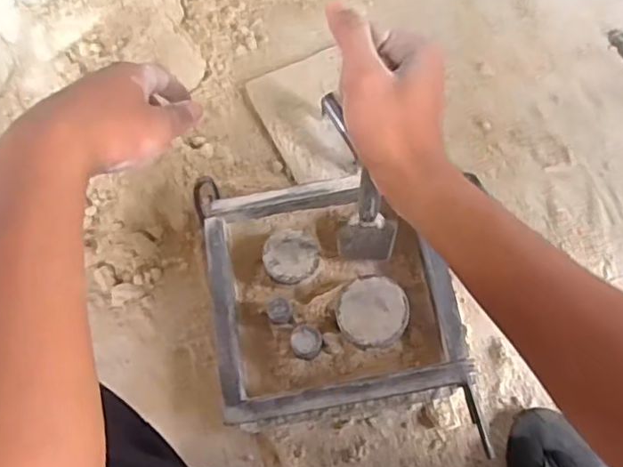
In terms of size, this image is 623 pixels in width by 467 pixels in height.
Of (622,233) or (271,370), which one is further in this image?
(622,233)

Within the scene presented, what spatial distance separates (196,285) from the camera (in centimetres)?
74.9

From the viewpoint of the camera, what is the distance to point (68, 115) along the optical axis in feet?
1.034

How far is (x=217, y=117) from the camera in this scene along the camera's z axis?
0.812 meters

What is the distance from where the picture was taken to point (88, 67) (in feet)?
2.695

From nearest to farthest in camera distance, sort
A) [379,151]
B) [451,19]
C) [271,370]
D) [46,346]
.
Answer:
[46,346] → [379,151] → [271,370] → [451,19]

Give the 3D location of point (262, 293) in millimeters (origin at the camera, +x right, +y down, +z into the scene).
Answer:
(-53, 65, 647)

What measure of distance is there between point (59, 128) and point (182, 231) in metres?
0.466

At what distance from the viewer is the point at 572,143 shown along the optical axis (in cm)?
79.2

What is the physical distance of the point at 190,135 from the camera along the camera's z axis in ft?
2.603

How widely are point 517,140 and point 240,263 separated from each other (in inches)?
16.20

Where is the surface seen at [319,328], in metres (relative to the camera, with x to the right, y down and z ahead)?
(0.008, 0.098, 0.619)

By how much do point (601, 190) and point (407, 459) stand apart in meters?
0.421

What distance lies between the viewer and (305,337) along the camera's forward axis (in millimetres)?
603

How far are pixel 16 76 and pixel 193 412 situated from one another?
0.499 metres

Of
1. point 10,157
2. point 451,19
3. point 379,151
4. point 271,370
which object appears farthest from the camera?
point 451,19

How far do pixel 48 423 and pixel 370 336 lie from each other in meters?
0.386

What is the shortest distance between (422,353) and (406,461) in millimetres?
144

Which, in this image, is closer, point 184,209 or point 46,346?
point 46,346

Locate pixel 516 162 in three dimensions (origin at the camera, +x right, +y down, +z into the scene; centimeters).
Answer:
(27.1, -9.4, 78.5)

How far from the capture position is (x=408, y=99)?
340 mm

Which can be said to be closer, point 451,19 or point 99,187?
point 99,187

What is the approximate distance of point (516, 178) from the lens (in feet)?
2.543
